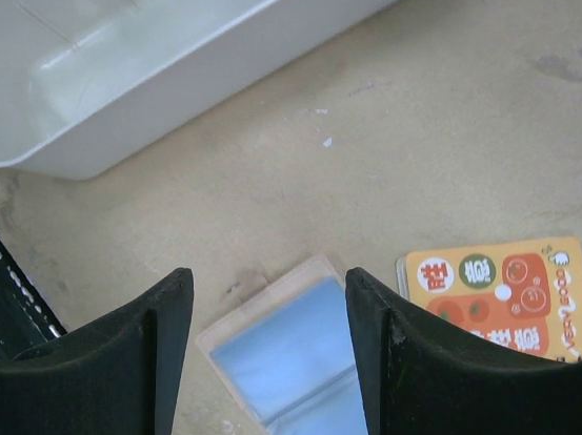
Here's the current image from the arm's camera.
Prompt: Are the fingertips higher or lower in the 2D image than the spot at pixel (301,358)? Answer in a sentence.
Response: The fingertips are higher in the 2D image.

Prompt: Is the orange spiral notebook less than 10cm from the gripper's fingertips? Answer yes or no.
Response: No

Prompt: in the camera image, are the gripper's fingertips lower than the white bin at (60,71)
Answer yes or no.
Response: Yes.

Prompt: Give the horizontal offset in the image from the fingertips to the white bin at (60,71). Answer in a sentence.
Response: I'd say 15.7cm to the left.

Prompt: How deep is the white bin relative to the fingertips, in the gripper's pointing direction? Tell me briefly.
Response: Estimated 20.4cm.

